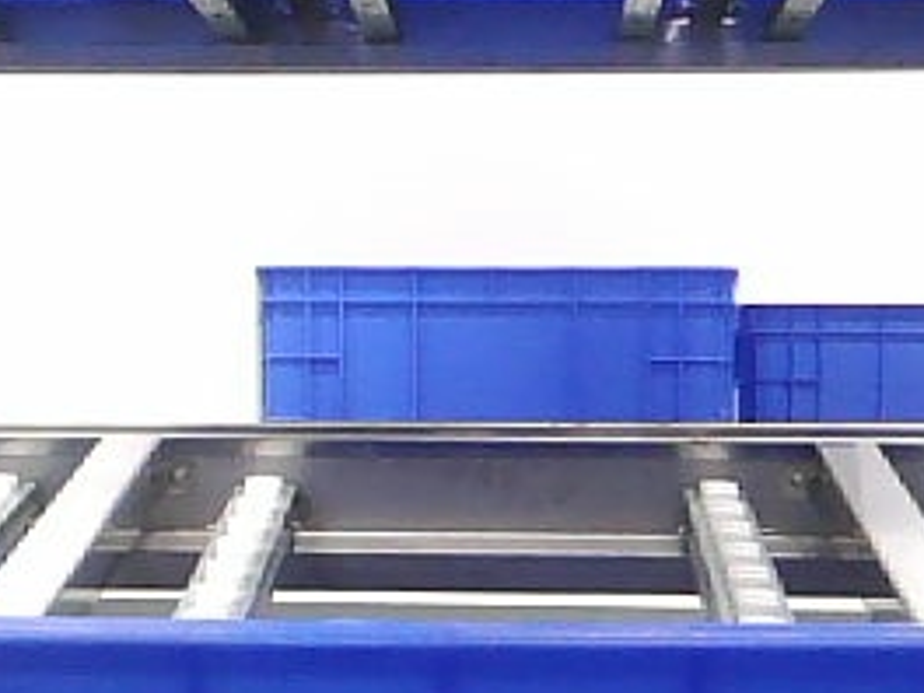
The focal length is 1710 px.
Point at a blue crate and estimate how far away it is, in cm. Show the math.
Location: (358, 341)
Edges: (264, 343), (733, 343)
Apparent span = 733 − 264 = 469 px
Physical span ≈ 36.5 cm
Distance = focal length × physical span ÷ apparent span = 1710 × 36.5 ÷ 469 = 133.1 cm
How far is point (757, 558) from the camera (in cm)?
94.5
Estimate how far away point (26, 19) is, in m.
1.804
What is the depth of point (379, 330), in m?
1.331
